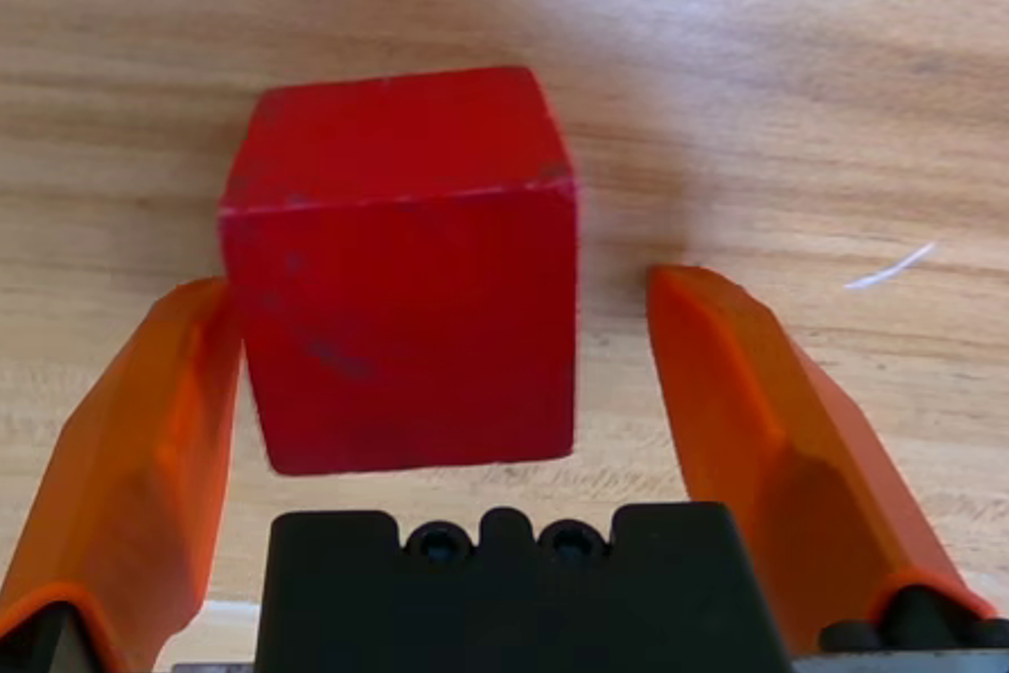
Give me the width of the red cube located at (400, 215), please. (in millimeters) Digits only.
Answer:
39
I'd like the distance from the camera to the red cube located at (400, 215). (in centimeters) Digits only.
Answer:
9.7
